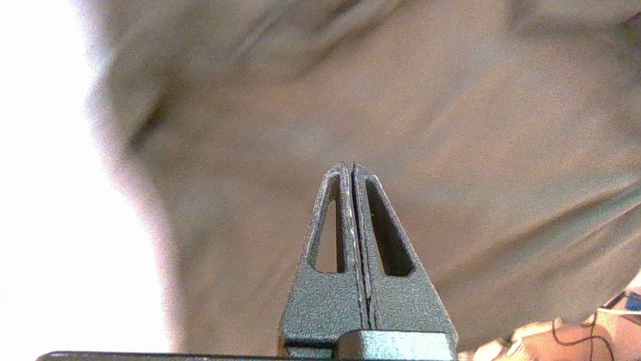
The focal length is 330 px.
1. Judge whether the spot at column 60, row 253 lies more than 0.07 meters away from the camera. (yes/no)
Yes
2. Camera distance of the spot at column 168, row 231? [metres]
0.184
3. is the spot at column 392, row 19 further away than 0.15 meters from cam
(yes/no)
Yes
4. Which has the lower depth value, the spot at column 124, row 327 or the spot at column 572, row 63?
spot at column 124, row 327
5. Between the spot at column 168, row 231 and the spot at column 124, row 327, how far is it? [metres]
0.063
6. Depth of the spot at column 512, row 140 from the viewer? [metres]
0.241
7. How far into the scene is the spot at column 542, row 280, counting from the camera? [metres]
0.279
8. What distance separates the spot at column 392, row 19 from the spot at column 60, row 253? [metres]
0.225
